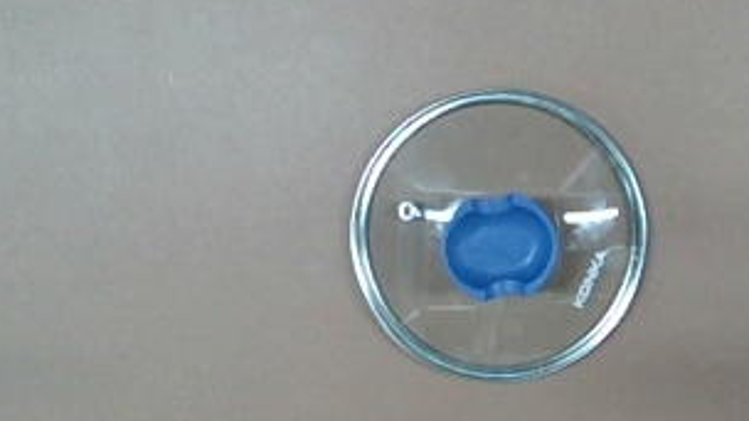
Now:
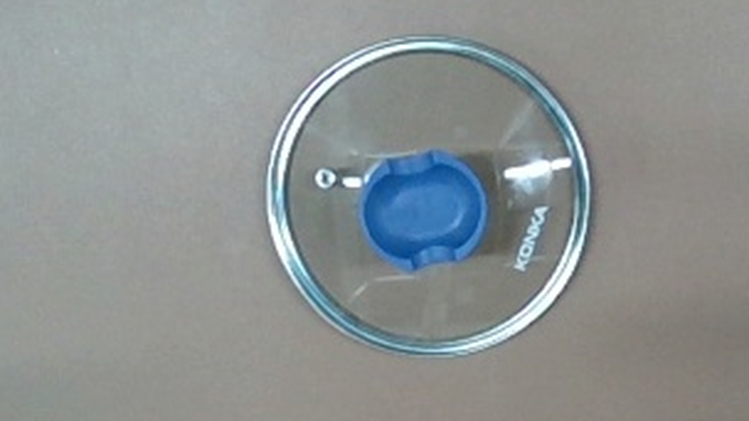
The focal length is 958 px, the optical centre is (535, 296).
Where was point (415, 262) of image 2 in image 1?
[487, 293]
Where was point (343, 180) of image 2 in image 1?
[424, 214]
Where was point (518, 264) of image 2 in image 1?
[576, 302]
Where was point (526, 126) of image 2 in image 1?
[586, 176]
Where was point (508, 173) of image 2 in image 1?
[569, 218]
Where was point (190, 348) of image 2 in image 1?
[265, 357]
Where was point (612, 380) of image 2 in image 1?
[651, 414]
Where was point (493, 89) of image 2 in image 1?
[565, 141]
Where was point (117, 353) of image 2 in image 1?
[196, 357]
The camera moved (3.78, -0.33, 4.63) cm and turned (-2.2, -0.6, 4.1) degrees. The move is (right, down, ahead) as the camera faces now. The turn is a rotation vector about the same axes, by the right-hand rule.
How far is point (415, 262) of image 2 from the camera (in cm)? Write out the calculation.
Same point in image 1: (487, 293)
Lens distortion: small
Corrected for the turn = (487, 293) rotated by (2.2, 0.6, -4.1) degrees = (496, 259)
Shift in x = 496 − 415 = 81 px
Pixels from centre = 496 − 535 = -39 px
Depth = (focal length × move right − pixels from centre × move ahead) / shift = (958 × 3.78 − (-39) × 4.63) / 81 = (3621.24 − (-180.57)) / 81 = 3801.81 / 81 = 46.9 cm
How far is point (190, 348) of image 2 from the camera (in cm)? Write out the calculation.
Same point in image 1: (265, 357)
Lens distortion: small
Corrected for the turn = (265, 357) rotated by (2.2, 0.6, -4.1) degrees = (280, 339)
Shift in x = 280 − 190 = 90 px
Pixels from centre = 280 − 535 = -255 px
Depth = (focal length × move right − pixels from centre × move ahead) / shift = (958 × 3.78 − (-255) × 4.63) / 90 = (3621.24 − (-1180.65)) / 90 = 4801.89 / 90 = 53.4 cm
